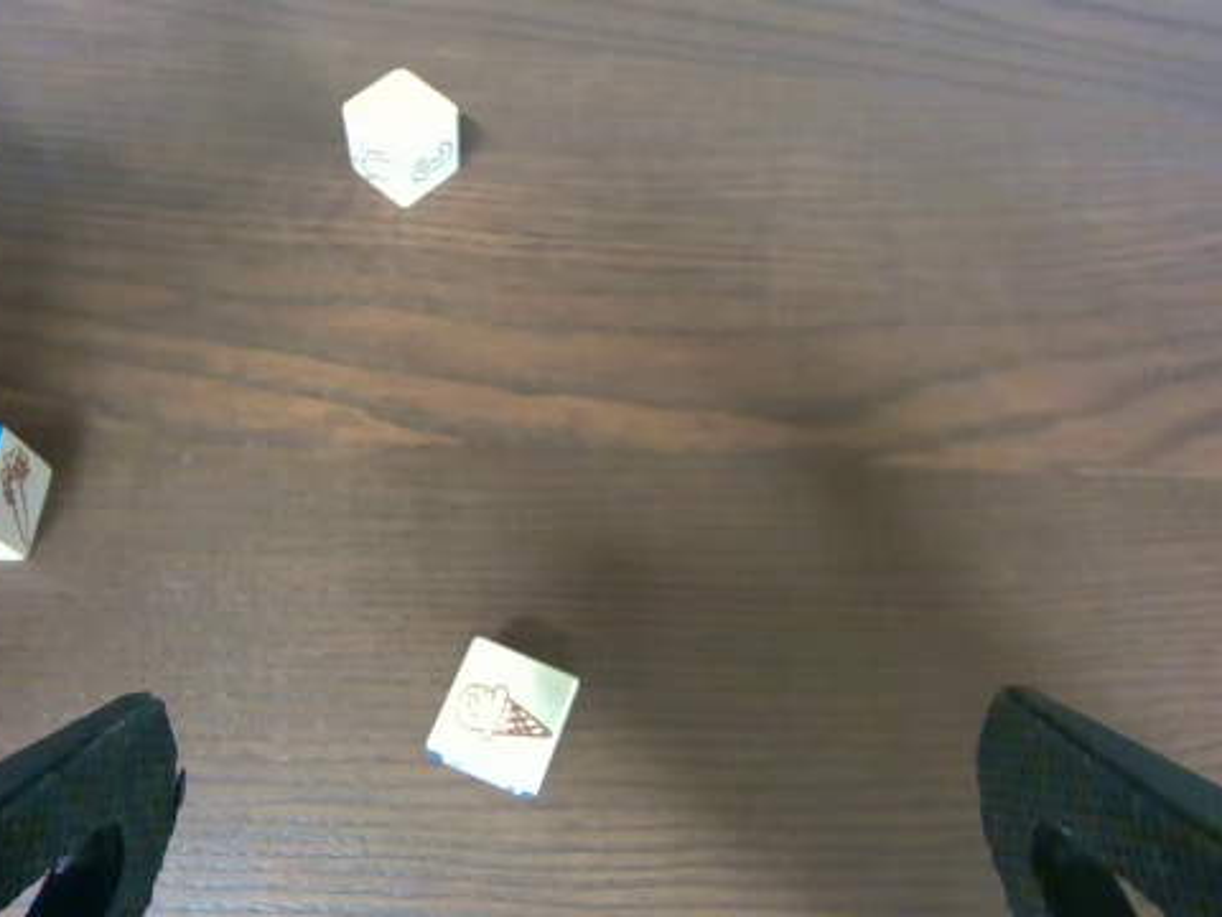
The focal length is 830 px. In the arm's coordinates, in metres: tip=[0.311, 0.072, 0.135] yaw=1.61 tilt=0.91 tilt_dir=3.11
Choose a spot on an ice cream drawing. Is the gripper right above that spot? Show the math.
Ice cream drawing: pixel (490, 714)
Going straight down, the gripper lands at: (521, 830)
Error right in the image ≈ -0.010 m
Error up in the image ≈ 0.025 m
Image right, in the arm's axes = (cos(yaw), sin(yaw)) = (cos(1.61), sin(1.61)) = (-0.039, 0.999)
Image up, in the arm's axes = (-sin(yaw), cos(yaw)) = (-0.999, -0.039)
Move = error right · image right + error up · image up = -0.010 · (-0.039, 0.999) + 0.025 · (-0.999, -0.039) = (-0.025, -0.011) m
Target = tip + move = (0.311, 0.072) + (-0.025, -0.011) = (0.286, 0.061) m
Distance to move = √((-0.025)² + (-0.011)²) = 0.027 m
Lined up (within 0.02 m)? 0.027 ≥ 0.02, so no
